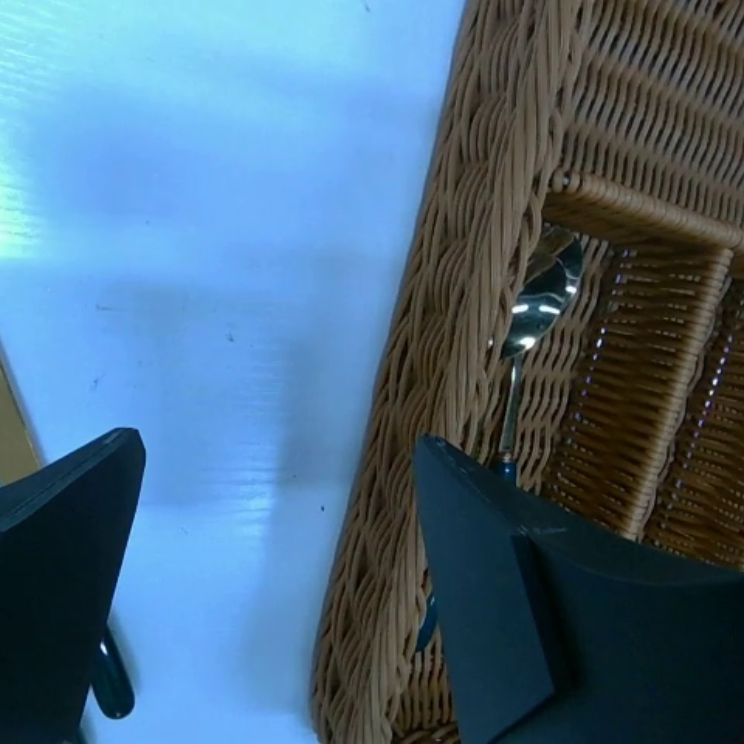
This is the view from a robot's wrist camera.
Prompt: Judging by the camera image, is 'the gripper is not to the right of the spoon near 554,272' false or true?
Response: true

Prompt: Would it be wrong to say the part of the wicker tray near 630,123 is in the left half of the picture?
Response: yes

